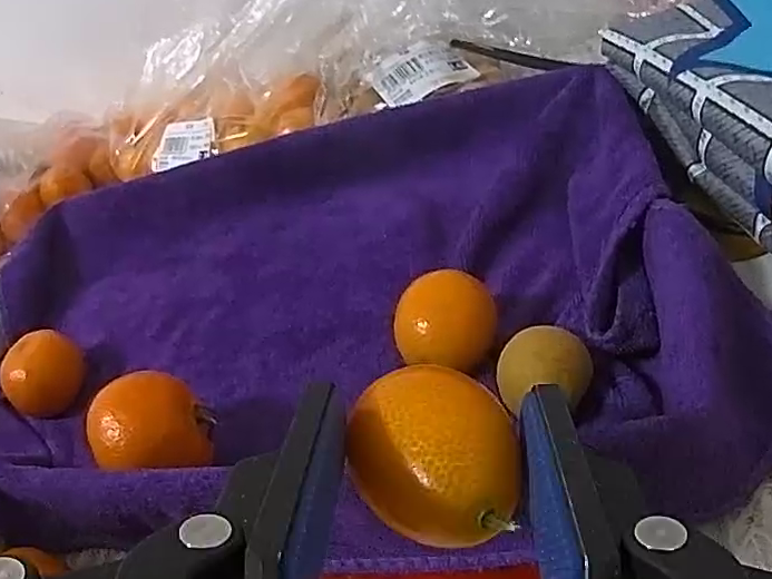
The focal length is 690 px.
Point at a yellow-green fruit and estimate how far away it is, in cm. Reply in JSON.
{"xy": [540, 356], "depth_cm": 18.2}
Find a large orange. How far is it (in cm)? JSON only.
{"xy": [429, 442], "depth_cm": 10.7}
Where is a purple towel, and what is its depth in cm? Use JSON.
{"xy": [255, 271], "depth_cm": 31.0}
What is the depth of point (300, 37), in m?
0.430
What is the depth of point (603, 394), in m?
0.187
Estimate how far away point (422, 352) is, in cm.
20.4
